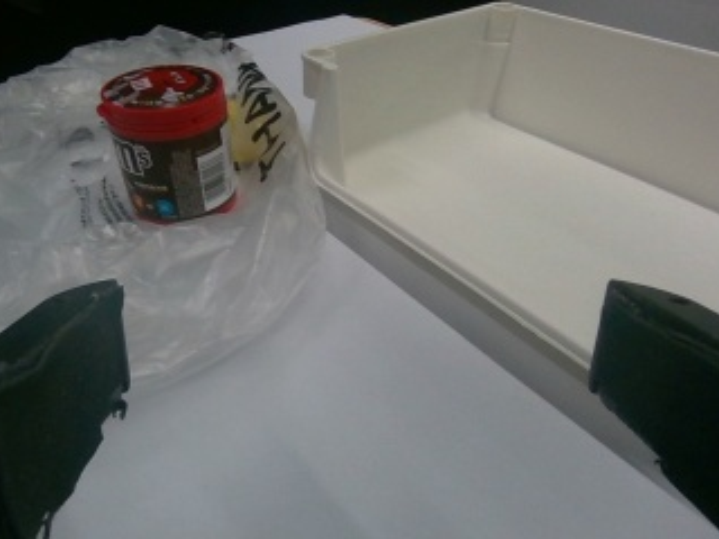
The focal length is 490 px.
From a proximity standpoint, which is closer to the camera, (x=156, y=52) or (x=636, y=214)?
(x=636, y=214)

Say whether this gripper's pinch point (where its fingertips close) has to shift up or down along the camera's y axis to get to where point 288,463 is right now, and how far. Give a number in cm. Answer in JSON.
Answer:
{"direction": "down", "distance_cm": 6.6}

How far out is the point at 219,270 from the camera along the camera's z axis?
0.678ft

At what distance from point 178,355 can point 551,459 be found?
145mm

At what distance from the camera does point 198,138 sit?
9.65 inches

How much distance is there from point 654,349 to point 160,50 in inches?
15.55

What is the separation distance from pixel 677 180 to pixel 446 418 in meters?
0.240

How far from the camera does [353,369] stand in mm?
214

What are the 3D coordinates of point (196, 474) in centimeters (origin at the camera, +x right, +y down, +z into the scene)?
(-6.0, 7.5, 17.3)

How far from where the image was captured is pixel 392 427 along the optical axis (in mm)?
195

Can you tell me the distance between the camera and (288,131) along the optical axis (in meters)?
0.278

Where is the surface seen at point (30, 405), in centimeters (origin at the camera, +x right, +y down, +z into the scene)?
(-4.1, 1.7, 5.7)

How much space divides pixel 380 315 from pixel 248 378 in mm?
70

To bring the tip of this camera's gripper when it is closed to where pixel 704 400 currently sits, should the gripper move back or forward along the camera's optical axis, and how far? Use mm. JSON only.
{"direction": "back", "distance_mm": 41}

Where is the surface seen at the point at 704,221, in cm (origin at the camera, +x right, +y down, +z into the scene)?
(20.6, -2.9, 31.1)

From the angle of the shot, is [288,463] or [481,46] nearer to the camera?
[288,463]

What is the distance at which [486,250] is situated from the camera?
10.96 inches

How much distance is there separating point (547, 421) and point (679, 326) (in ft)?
0.463

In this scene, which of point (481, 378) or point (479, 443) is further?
point (481, 378)

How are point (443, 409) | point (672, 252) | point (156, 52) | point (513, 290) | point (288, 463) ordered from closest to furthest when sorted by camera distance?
point (288, 463)
point (443, 409)
point (513, 290)
point (672, 252)
point (156, 52)

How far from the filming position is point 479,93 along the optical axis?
0.398 meters

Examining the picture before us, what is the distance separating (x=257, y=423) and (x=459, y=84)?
30.3 centimetres

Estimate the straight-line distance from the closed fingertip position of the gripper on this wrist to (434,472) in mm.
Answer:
103

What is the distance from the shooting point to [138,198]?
0.869 feet

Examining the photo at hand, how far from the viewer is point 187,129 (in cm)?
23.8

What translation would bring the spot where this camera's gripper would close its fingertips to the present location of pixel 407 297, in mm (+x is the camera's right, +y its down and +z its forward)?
(25, 8, 135)

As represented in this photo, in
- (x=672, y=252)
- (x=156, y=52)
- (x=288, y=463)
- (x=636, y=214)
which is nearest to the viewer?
(x=288, y=463)
